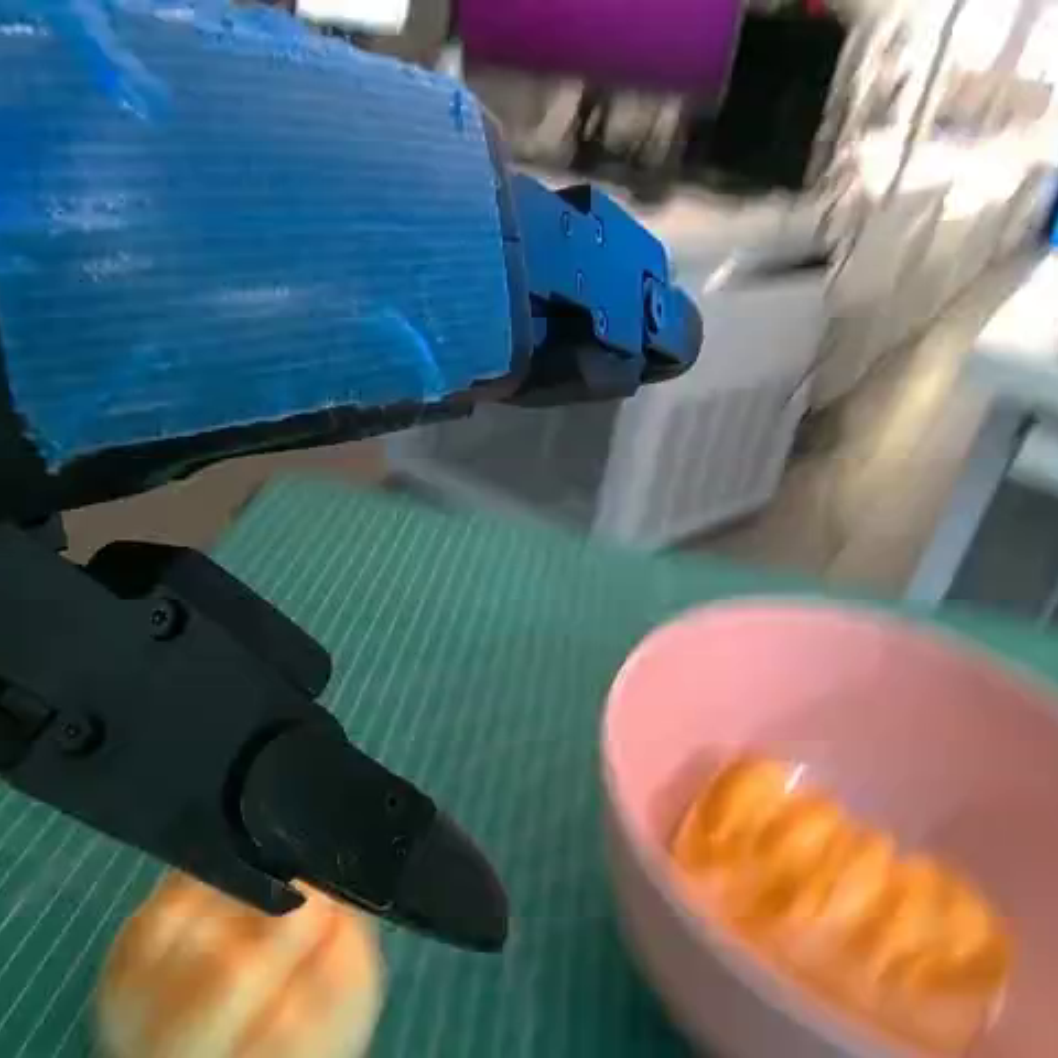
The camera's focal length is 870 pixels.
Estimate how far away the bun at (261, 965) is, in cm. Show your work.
Physical size ≈ 7.7 cm
Edge pixels: (102, 965), (382, 965)
Apparent size = 382 − 102 = 280 px
Depth = focal length × physical size / apparent size = 870 × 7.7 / 280 = 23.9 cm
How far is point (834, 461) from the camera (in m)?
2.566
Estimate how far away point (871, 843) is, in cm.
29.2
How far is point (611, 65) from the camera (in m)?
1.594
